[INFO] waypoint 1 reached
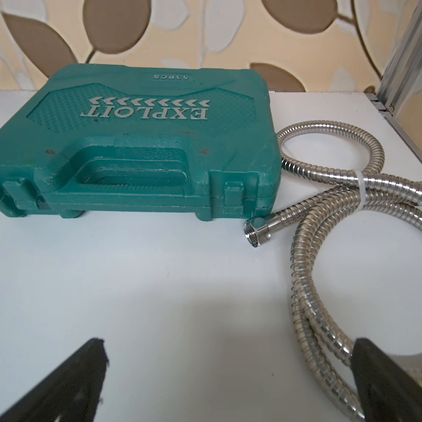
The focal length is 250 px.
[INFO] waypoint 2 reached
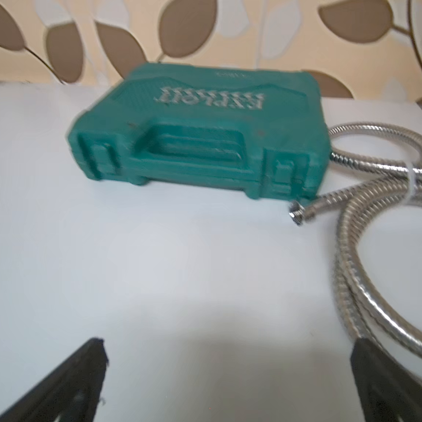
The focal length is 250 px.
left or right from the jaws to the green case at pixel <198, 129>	Left.
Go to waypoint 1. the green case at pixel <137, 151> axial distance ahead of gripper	155mm.
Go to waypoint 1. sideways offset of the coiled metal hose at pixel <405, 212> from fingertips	168mm to the right.
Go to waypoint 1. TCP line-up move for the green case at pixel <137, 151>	79mm to the left; 39mm up.
